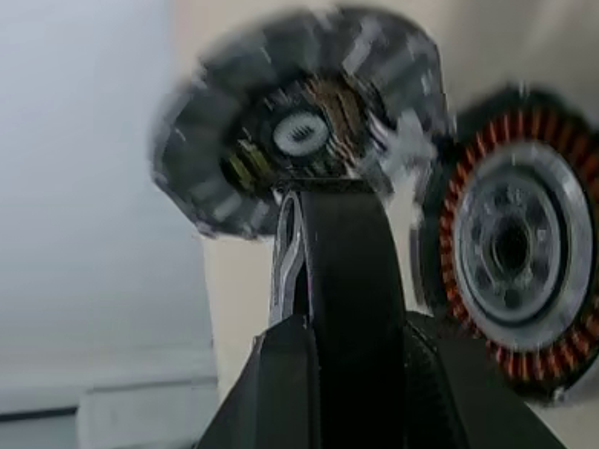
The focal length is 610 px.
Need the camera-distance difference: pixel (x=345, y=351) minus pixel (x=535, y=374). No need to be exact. -7 cm
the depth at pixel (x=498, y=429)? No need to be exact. 7 cm
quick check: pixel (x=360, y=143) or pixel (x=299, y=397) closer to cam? pixel (x=299, y=397)
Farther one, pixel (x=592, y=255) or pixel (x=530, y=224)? pixel (x=530, y=224)
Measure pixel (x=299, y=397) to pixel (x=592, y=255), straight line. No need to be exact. 10 cm
